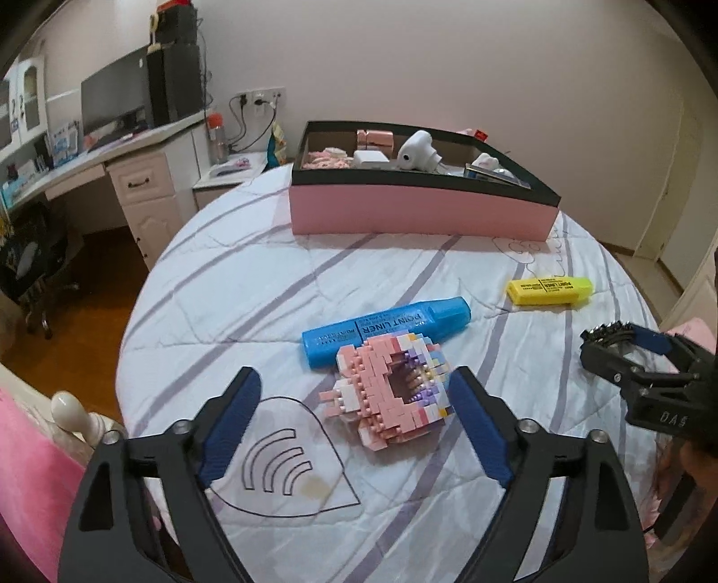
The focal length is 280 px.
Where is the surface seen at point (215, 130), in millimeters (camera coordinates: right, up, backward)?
(-633, 766, -1002)

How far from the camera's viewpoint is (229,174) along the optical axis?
1017 mm

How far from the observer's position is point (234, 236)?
221mm

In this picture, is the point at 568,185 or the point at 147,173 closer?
the point at 147,173

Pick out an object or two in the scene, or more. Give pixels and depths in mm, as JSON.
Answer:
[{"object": "pink box", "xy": [421, 211], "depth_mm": 228}, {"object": "bed", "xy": [251, 278], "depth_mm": 185}, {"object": "brick model", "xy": [392, 394], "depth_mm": 109}]

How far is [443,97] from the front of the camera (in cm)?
107.5

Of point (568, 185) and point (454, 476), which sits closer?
point (454, 476)

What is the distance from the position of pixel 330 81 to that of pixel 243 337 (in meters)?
1.336

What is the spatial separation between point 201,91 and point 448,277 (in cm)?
139.4

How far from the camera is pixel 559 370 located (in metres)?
0.143

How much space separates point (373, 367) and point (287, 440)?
5.2cm

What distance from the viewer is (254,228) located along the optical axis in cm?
23.1

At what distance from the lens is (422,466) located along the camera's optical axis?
0.105m

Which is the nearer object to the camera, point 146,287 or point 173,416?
point 173,416

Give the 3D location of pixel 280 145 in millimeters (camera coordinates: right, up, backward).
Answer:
(-323, 676, -1093)

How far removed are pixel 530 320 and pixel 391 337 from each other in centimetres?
12.2

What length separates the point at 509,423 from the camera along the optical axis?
6.9 centimetres

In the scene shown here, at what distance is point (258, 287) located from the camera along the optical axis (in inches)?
7.08
